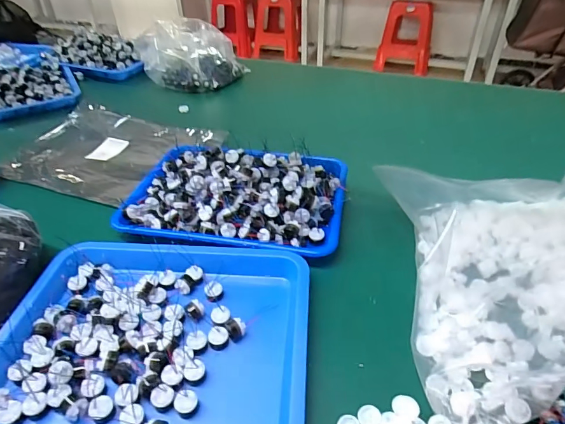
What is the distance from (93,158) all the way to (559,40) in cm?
259.9

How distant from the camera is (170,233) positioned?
560 millimetres

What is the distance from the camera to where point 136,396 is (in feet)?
1.27

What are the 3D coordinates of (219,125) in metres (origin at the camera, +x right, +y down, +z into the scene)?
(-0.175, -0.238, 1.108)

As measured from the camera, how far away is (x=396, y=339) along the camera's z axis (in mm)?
451

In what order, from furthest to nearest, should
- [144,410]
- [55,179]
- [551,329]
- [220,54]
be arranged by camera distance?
[220,54] > [55,179] > [551,329] > [144,410]

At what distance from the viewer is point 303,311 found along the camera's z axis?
0.45m

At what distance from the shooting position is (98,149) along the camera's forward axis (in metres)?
0.82

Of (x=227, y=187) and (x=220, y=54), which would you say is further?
(x=220, y=54)

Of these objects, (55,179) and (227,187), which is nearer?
(227,187)

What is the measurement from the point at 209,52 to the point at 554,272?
3.053 ft

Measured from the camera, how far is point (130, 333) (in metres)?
0.44

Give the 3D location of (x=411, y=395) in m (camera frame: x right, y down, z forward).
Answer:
(0.128, 0.180, 0.395)

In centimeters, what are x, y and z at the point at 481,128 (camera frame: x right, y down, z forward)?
(58.3, -24.3, 117.5)

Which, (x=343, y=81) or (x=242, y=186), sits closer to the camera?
(x=242, y=186)

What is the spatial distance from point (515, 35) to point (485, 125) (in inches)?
66.84

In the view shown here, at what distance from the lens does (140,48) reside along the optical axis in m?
1.22

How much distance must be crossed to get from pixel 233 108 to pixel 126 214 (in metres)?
0.60

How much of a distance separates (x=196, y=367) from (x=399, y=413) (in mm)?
203

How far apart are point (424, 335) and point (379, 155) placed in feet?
2.88

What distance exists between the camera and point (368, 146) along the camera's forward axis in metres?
1.24

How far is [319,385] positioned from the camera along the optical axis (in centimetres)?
41.3

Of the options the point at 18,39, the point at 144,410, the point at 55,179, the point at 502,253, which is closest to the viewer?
the point at 144,410
